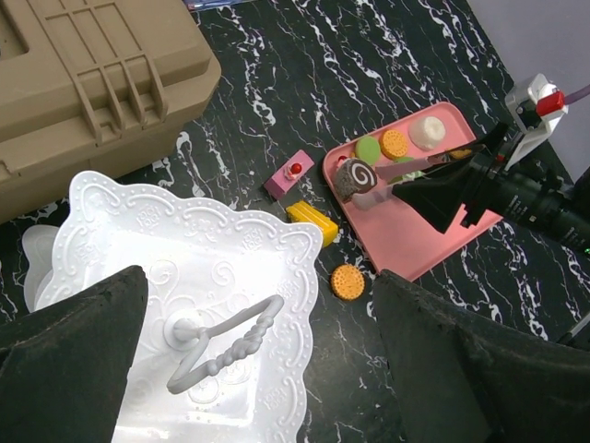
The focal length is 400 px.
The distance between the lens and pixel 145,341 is 20.1 centimeters.
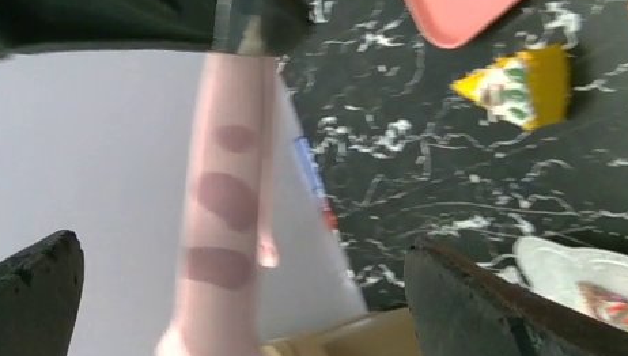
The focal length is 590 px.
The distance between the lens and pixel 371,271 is 66.4 centimeters.
